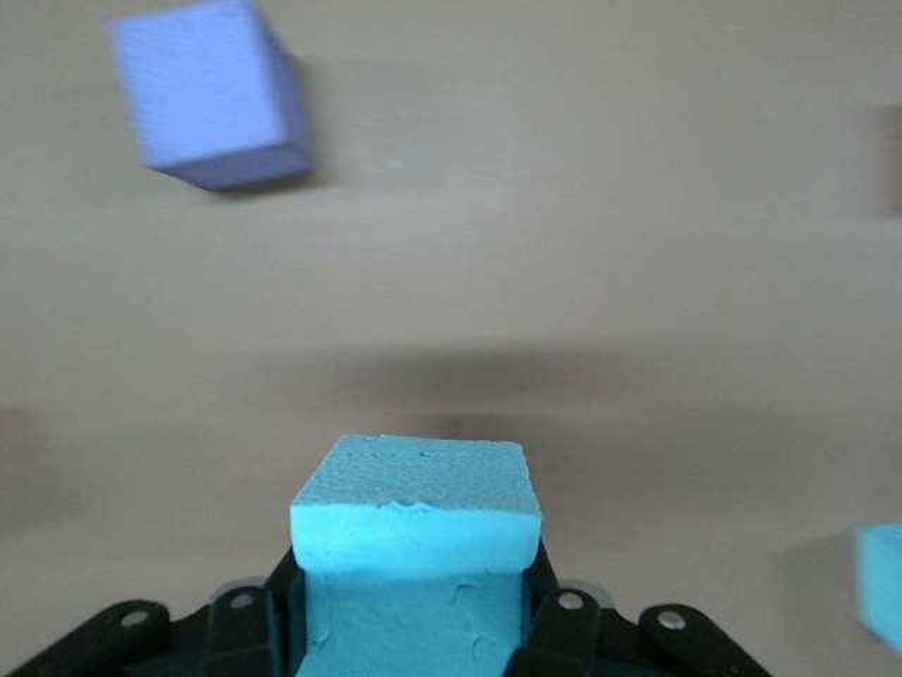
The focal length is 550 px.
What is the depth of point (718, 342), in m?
0.309
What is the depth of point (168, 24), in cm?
22.0
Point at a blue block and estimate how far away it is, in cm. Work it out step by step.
Position in the image: (878, 542)
Opposite edges: (878, 525), (878, 635)
Apparent span = 635 - 525 = 110 px
Real span ≈ 6.7 cm
Distance = focal length × real span / apparent span = 550 × 6.7 / 110 = 33.5 cm
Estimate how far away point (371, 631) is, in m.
0.126
